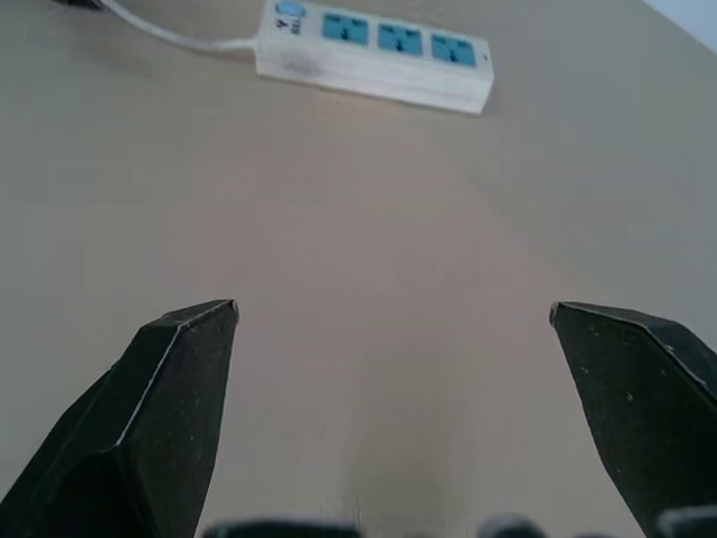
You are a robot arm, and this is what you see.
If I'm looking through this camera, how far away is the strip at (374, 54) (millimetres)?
About 377 millimetres.

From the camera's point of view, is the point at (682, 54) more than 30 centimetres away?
Yes.

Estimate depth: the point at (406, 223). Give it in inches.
About 13.7 inches.

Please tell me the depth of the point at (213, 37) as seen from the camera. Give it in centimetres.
About 40.7 centimetres.

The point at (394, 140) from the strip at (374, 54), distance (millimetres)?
About 64 millimetres.

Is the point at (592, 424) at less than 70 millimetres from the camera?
No.

